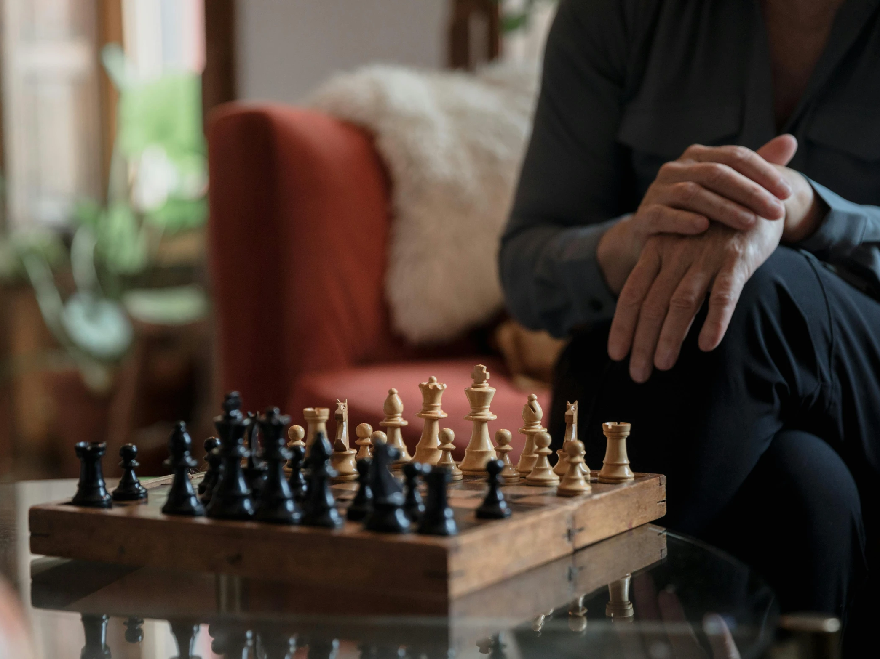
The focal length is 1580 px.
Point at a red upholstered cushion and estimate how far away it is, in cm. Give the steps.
Position in the image: (407, 384)
Opposite edges: (294, 390), (549, 406)
Apparent size = sqrt((549 - 294)**2 + (406 - 390)**2) = 256 px
Real size ~ 32.6 cm
Distance = focal length * real size / apparent size = 1580 * 32.6 / 256 = 201.2 cm
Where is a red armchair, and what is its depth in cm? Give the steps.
Position in the image: (317, 276)
Opposite edges: (219, 107), (413, 445)
Apparent size = sqrt((413 - 219)**2 + (445 - 107)**2) = 390 px
Real size ~ 53.7 cm
Distance = focal length * real size / apparent size = 1580 * 53.7 / 390 = 217.6 cm
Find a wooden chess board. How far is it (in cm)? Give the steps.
Position in the image: (352, 546)
Opposite edges: (30, 546), (664, 512)
Apparent size = sqrt((664 - 30)**2 + (546 - 512)**2) = 635 px
Real size ~ 45.3 cm
Distance = focal length * real size / apparent size = 1580 * 45.3 / 635 = 112.7 cm
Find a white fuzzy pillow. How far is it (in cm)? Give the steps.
Position in the image: (442, 182)
Opposite edges: (434, 73), (452, 338)
Apparent size = sqrt((452 - 434)**2 + (338 - 73)**2) = 266 px
Real size ~ 39.0 cm
Distance = focal length * real size / apparent size = 1580 * 39.0 / 266 = 231.7 cm
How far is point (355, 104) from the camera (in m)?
2.356
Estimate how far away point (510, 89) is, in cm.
251.4
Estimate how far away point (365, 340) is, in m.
2.236
